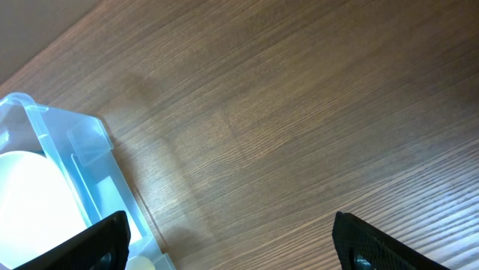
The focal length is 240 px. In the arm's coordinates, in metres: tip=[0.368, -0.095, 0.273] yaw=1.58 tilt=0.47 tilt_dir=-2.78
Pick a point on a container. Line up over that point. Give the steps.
Container: pixel (54, 132)
Where the gripper would land: (269, 159)
Gap right in the image ≈ -0.278 m
Gap up in the image ≈ 0.038 m
Image right, in the arm's axes = (cos(yaw), sin(yaw)) = (cos(1.58), sin(1.58)) = (-0.009, 1.000)
Image up, in the arm's axes = (-sin(yaw), cos(yaw)) = (-1.000, -0.009)
Move = gap right · image right + gap up · image up = -0.278 · (-0.009, 1.000) + 0.038 · (-1.000, -0.009) = (-0.035, -0.278) m
New position = tip + move = (0.368, -0.095) + (-0.035, -0.278) = (0.333, -0.373) m
Length of the move = √((-0.035)² + (-0.278)²) = 0.280 m
Already lined up (within 0.02 m)? 0.280 ≥ 0.02, so no
